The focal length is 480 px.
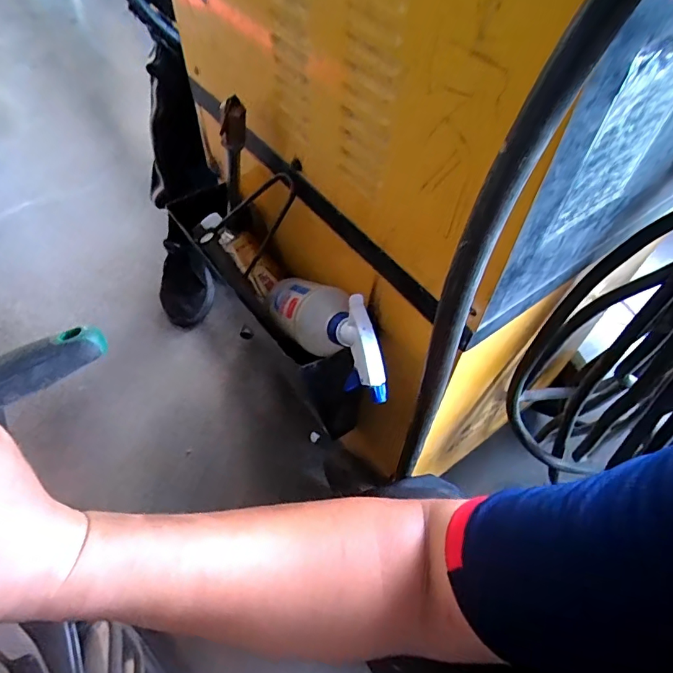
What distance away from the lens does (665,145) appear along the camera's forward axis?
0.35 m

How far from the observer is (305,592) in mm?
275

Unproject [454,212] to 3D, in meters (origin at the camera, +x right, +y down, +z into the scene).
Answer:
(0.080, -0.084, 0.323)

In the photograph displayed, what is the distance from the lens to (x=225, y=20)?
1.455ft

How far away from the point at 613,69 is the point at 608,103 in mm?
24

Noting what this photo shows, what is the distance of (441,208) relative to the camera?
0.33m

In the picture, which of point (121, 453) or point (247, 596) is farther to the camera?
point (121, 453)

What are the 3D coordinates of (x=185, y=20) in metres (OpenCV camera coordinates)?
(-0.160, -0.335, 0.503)

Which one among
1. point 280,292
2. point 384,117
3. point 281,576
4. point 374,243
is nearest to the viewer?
point 281,576

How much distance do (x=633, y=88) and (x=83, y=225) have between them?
4.269 ft

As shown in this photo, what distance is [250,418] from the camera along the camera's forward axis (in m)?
0.96

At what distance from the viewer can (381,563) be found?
0.29 m

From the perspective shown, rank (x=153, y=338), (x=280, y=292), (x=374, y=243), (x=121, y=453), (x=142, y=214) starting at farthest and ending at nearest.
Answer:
(x=142, y=214) → (x=153, y=338) → (x=121, y=453) → (x=280, y=292) → (x=374, y=243)

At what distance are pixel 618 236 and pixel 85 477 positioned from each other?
0.91m

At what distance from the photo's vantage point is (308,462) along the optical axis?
0.91 metres

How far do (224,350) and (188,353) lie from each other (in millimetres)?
76

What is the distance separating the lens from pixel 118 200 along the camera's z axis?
1.32 m

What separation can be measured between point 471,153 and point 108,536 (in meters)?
0.30

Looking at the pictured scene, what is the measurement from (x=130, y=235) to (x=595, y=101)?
1.21 meters

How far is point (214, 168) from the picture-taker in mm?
661

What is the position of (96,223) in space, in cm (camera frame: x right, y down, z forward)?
(-63.1, -29.8, 125.2)

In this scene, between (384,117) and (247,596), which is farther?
(384,117)
